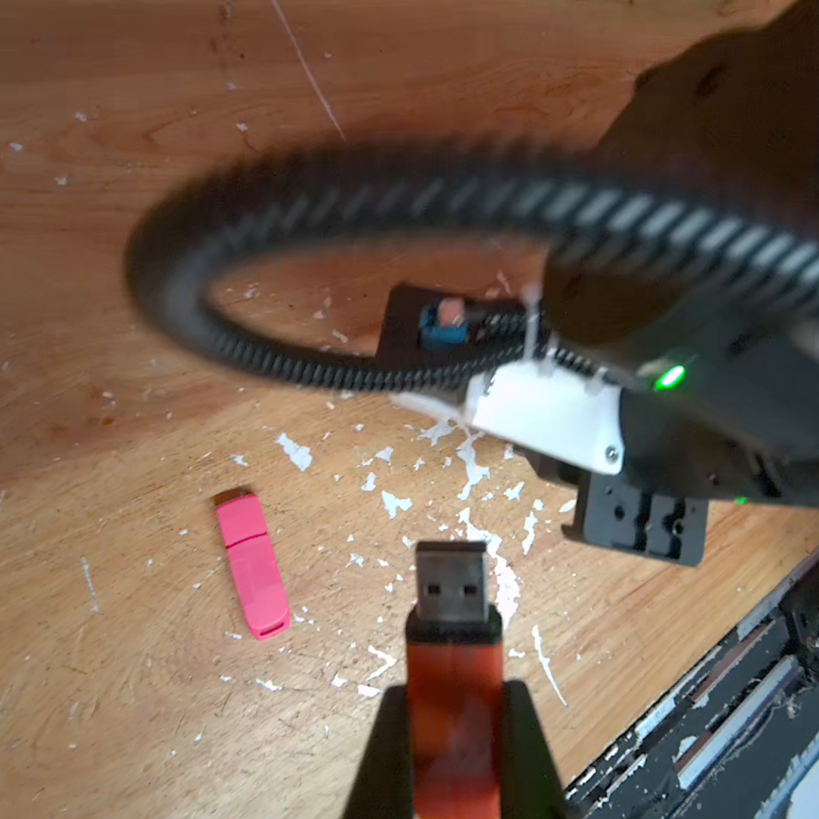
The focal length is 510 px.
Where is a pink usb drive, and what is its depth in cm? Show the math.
Pixel: (238, 514)
Edges: (235, 499), (273, 634)
Size in pixels = √((273 − 235)² + (634 − 499)²) = 140 px
Actual size ≈ 6.0 cm
Distance = focal length × actual size / size in pixels = 510 × 6.0 / 140 = 21.9 cm
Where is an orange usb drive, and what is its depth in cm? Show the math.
Pixel: (455, 627)
Edges: (407, 683), (502, 683)
Size in pixels = 502 − 407 = 95 px
Actual size ≈ 1.6 cm
Distance = focal length × actual size / size in pixels = 510 × 1.6 / 95 = 8.6 cm
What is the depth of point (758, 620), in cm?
39.0
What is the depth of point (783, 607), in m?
0.405
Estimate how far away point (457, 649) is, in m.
0.083
